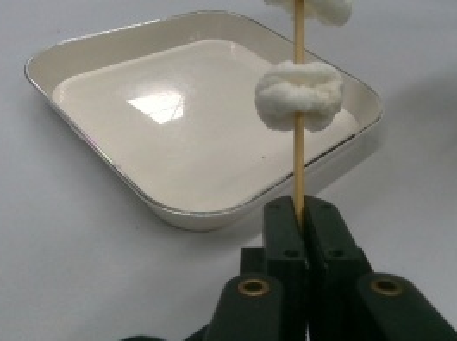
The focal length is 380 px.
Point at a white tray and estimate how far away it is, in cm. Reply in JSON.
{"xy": [145, 83], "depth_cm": 21.9}
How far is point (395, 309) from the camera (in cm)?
6.1
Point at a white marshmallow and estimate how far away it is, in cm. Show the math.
Position in the image: (299, 88)
Edges: (256, 96), (342, 96)
Size in the image = 342 - 256 = 86 px
Actual size ≈ 2.0 cm
Depth = focal length * actual size / size in the image = 380 * 2.0 / 86 = 8.8 cm
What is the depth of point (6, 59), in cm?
22.0
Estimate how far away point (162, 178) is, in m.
0.171
